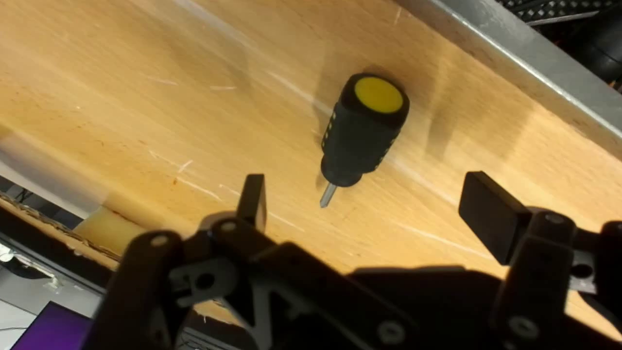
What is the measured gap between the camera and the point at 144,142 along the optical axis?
27.4cm

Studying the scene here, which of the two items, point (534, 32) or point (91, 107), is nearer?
point (534, 32)

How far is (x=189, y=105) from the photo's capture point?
0.223 m

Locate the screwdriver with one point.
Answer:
[361,131]

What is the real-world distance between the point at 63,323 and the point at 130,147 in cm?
225.6

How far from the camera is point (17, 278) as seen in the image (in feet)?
7.701

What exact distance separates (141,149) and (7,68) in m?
0.109

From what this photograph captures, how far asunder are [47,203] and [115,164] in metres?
0.237

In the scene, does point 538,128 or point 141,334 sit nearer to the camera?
point 141,334

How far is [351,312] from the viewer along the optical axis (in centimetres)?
7.5

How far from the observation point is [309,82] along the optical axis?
0.585 ft

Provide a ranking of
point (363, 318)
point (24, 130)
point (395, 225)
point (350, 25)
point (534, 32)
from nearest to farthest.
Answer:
point (363, 318) → point (350, 25) → point (534, 32) → point (395, 225) → point (24, 130)

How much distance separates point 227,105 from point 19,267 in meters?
2.782

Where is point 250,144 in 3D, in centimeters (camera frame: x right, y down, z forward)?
(-4.1, -1.7, 23.2)

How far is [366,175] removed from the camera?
0.710 ft

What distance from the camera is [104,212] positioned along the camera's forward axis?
1.336ft

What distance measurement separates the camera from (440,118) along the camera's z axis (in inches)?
6.64

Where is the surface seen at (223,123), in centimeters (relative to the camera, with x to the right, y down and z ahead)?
(-5.8, -3.0, 22.5)
